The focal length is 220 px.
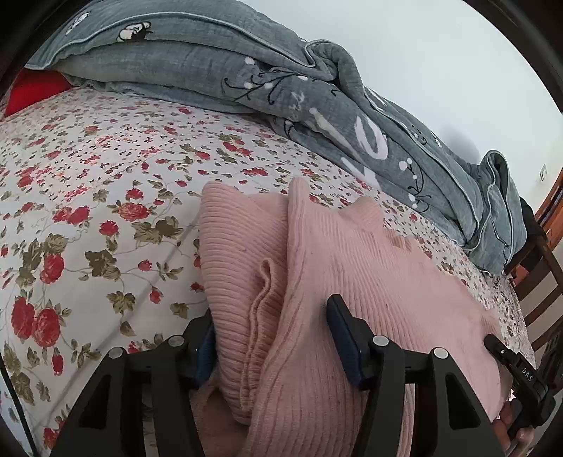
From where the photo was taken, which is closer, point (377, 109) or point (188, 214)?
point (188, 214)

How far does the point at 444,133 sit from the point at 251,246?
0.912 meters

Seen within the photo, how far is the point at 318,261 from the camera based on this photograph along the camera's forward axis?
127mm

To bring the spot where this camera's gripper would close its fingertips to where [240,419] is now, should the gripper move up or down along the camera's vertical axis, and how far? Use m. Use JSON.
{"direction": "down", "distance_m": 0.033}

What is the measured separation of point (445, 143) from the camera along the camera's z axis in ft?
1.954

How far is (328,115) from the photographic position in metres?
0.323

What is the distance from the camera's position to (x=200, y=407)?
0.216 feet

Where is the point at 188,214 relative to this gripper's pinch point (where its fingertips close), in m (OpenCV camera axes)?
(-0.067, -0.056, 0.021)

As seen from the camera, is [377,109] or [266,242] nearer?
[266,242]

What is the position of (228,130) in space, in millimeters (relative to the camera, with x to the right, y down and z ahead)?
(-80, -182, 308)

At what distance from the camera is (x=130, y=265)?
0.334 ft

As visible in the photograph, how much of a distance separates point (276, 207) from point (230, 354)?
10.6 cm

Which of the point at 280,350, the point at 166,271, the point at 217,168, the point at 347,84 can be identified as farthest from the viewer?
the point at 347,84

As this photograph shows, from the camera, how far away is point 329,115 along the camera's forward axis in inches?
12.72

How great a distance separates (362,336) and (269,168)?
0.781ft

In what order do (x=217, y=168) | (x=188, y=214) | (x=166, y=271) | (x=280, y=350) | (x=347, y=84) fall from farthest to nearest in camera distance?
1. (x=347, y=84)
2. (x=217, y=168)
3. (x=188, y=214)
4. (x=166, y=271)
5. (x=280, y=350)

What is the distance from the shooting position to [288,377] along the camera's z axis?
0.071 metres

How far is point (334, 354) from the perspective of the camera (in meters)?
0.086

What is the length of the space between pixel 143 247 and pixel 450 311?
0.304 metres

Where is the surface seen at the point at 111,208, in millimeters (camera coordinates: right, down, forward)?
(-117, -25, 118)

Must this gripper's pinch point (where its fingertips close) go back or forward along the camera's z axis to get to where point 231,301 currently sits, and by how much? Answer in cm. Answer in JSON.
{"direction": "back", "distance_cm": 3.8}

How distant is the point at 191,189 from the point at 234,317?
0.129 meters

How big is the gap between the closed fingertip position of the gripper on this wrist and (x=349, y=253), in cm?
6.2

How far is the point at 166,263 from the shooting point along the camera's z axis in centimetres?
11.7

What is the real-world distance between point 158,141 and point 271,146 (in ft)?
0.596

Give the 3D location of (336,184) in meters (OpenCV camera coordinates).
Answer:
(0.092, -0.094, 0.327)

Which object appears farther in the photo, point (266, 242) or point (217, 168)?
point (217, 168)
